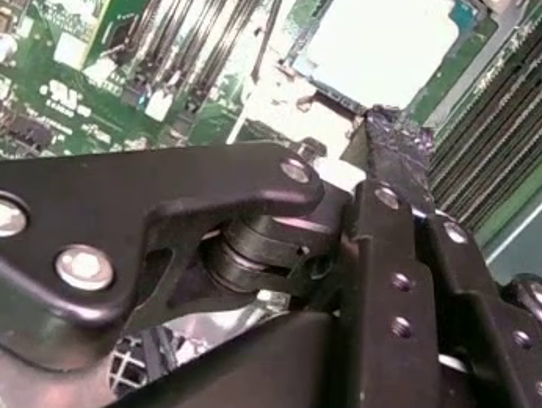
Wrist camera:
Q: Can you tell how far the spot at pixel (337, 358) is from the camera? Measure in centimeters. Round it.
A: about 8cm
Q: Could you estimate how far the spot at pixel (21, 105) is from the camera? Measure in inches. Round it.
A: about 10in
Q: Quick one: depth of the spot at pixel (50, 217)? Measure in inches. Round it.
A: about 3in
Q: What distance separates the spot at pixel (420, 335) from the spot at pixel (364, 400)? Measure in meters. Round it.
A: about 0.02m
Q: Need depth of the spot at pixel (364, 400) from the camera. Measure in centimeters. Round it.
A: about 7cm
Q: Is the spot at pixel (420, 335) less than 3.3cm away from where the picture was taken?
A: no
